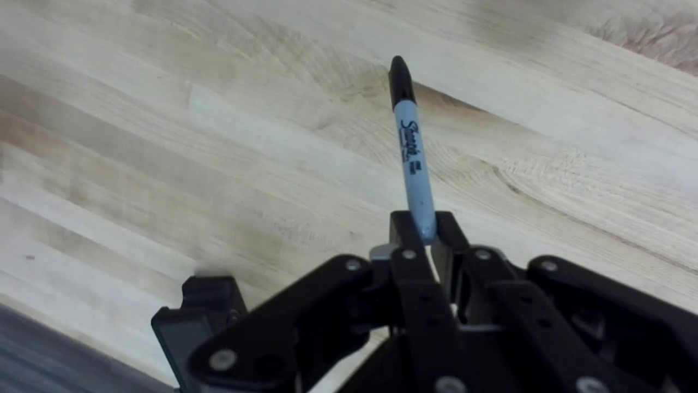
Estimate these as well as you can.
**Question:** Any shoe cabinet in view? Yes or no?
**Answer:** No

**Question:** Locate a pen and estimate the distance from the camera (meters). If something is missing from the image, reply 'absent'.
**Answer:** (x=411, y=153), 0.179m

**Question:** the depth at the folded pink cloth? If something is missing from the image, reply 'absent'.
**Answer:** absent

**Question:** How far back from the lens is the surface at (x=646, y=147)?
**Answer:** Around 0.344m

